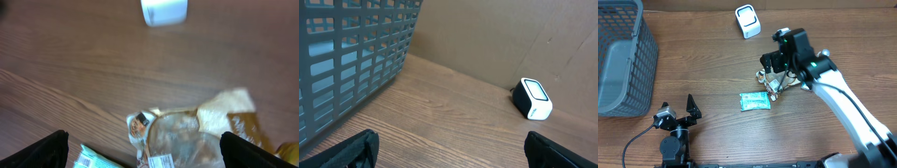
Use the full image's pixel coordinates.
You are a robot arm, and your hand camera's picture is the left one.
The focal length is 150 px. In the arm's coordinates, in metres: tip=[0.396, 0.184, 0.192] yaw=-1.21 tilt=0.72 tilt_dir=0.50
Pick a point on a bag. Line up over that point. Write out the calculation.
Bag: at (187, 137)
Where the gripper would land: (160, 131)
Error right in the picture ~ 0.044 m
Error up in the picture ~ -0.009 m
Picture right, in the arm's axes = (cos(yaw), sin(yaw)) = (cos(-1.21), sin(-1.21)) = (0.353, -0.936)
Picture up, in the arm's axes = (-sin(yaw), cos(yaw)) = (0.936, 0.353)
Move = error right * picture right + error up * picture up = 0.044 * (0.353, -0.936) + (-0.009) * (0.936, 0.353) = (0.007, -0.044) m
Target = tip + move = (0.396, 0.184) + (0.007, -0.044) = (0.403, 0.140) m
Length of the move = sqrt(0.007**2 + (-0.044)**2) = 0.045 m
Already lined up (within 0.02 m)? 0.045 >= 0.02, so no
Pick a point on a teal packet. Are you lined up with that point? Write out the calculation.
Teal packet: at (96, 160)
Where the gripper would land: (160, 131)
Error right in the picture ~ -0.114 m
Error up in the picture ~ -0.051 m
Picture right, in the arm's axes = (cos(yaw), sin(yaw)) = (cos(-1.21), sin(-1.21)) = (0.353, -0.936)
Picture up, in the arm's axes = (-sin(yaw), cos(yaw)) = (0.936, 0.353)
Move = error right * picture right + error up * picture up = -0.114 * (0.353, -0.936) + (-0.051) * (0.936, 0.353) = (-0.088, 0.089) m
Target = tip + move = (0.396, 0.184) + (-0.088, 0.089) = (0.308, 0.273) m
Length of the move = sqrt((-0.088)**2 + 0.089**2) = 0.125 m
Lined up (within 0.02 m)? 0.125 >= 0.02, so no
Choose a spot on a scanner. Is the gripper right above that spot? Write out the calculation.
Scanner: at (163, 11)
Where the gripper would land: (160, 131)
Error right in the picture ~ 0.011 m
Error up in the picture ~ 0.231 m
Picture right, in the arm's axes = (cos(yaw), sin(yaw)) = (cos(-1.21), sin(-1.21)) = (0.353, -0.936)
Picture up, in the arm's axes = (-sin(yaw), cos(yaw)) = (0.936, 0.353)
Move = error right * picture right + error up * picture up = 0.011 * (0.353, -0.936) + 0.231 * (0.936, 0.353) = (0.220, 0.071) m
Target = tip + move = (0.396, 0.184) + (0.220, 0.071) = (0.616, 0.255) m
Length of the move = sqrt(0.220**2 + 0.071**2) = 0.231 m
Lined up (within 0.02 m)? 0.231 >= 0.02, so no
